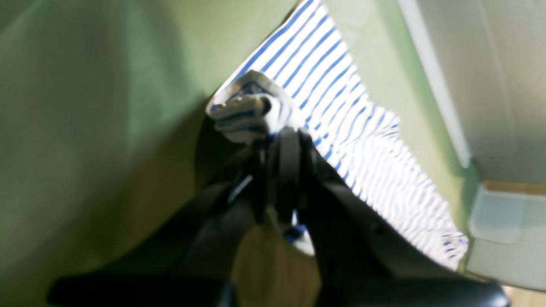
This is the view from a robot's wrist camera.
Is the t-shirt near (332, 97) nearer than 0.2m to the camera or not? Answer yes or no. no
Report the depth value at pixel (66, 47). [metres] 0.173m
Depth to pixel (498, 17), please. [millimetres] 396mm
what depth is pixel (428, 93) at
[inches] 19.2in
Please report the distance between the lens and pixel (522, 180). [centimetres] 59.9cm
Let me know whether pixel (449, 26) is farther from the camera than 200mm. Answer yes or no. yes
